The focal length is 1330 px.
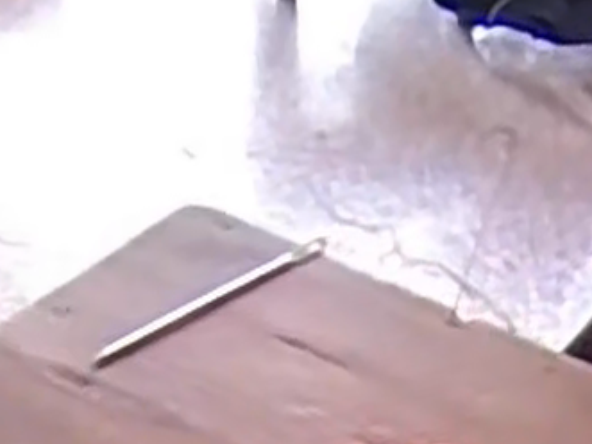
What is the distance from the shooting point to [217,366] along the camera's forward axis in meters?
0.582

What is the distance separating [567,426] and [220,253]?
0.184 metres

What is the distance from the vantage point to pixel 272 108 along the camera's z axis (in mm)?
1707

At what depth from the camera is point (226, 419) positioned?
0.555 m

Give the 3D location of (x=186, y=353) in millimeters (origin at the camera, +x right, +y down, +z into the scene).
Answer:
(-49, 58, 589)

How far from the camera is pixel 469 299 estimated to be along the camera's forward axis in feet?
4.438

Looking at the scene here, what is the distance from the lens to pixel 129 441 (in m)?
0.534

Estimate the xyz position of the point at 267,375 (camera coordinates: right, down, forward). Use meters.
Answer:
(-0.013, 0.067, 0.578)

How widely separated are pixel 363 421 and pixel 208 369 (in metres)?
0.073

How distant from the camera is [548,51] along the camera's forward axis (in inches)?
69.59

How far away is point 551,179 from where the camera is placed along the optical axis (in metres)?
1.528

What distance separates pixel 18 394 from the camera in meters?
0.555

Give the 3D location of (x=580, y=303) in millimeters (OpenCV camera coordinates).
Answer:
(292, 84, 1368)

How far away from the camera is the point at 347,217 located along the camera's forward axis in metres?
1.482
